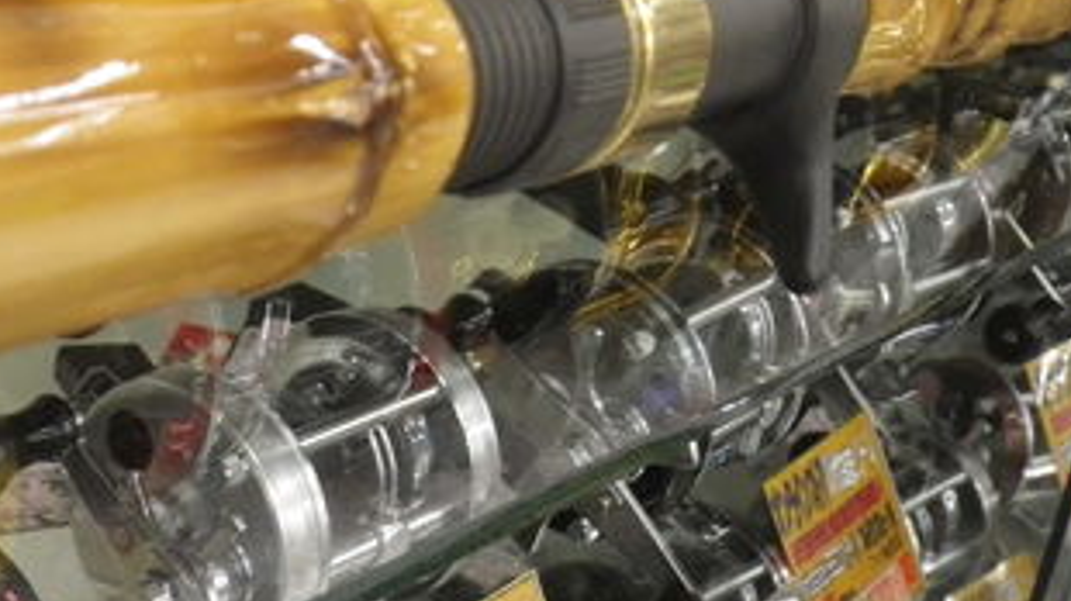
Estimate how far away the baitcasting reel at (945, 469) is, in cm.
65.8
